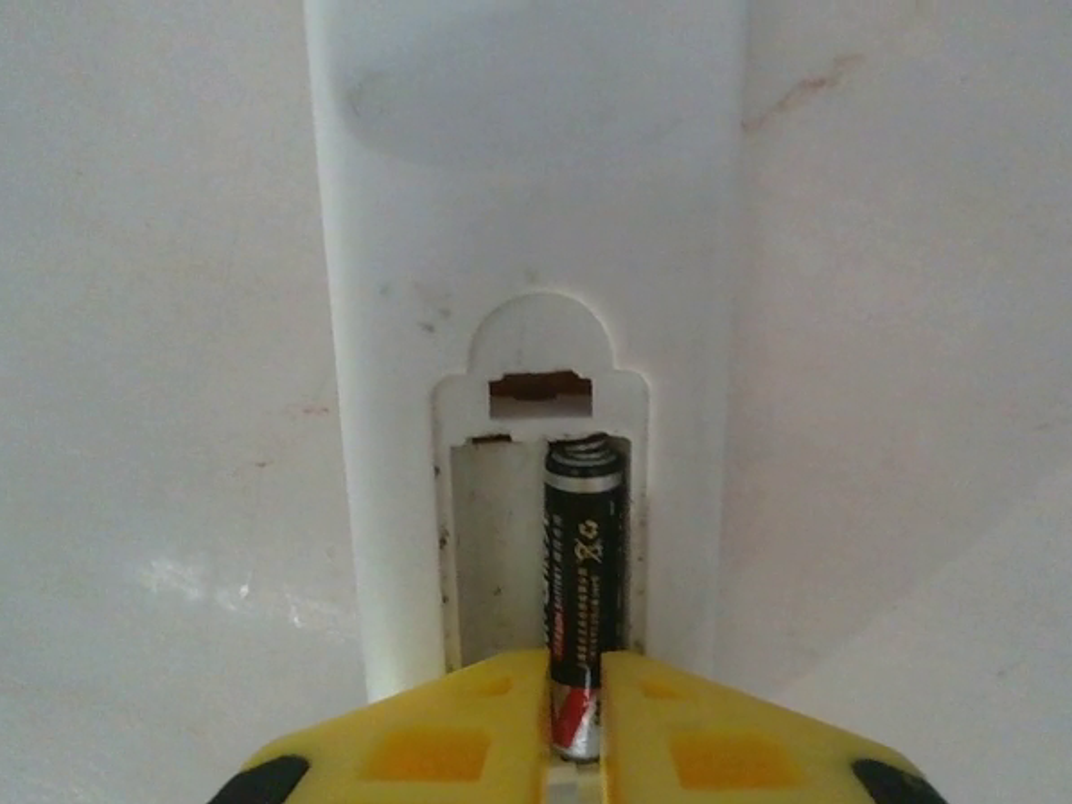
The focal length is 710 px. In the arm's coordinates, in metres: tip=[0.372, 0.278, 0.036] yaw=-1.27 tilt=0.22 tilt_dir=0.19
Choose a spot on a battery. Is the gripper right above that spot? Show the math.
Battery: pixel (584, 557)
Spot straight below the gripper: (577, 682)
Error right in the image ~ 0.001 m
Error up in the image ~ 0.020 m
Image right, in the arm's axes = (cos(yaw), sin(yaw)) = (cos(-1.27), sin(-1.27)) = (0.296, -0.955)
Image up, in the arm's axes = (-sin(yaw), cos(yaw)) = (0.955, 0.296)
Move = error right * image right + error up * image up = 0.001 * (0.296, -0.955) + 0.020 * (0.955, 0.296) = (0.019, 0.005) m
Target = tip + move = (0.372, 0.278) + (0.019, 0.005) = (0.391, 0.283) m
Distance to move = sqrt(0.019**2 + 0.005**2) = 0.01965 m
Lined up (within 0.02 m)? 0.01965 < 0.02, so yes
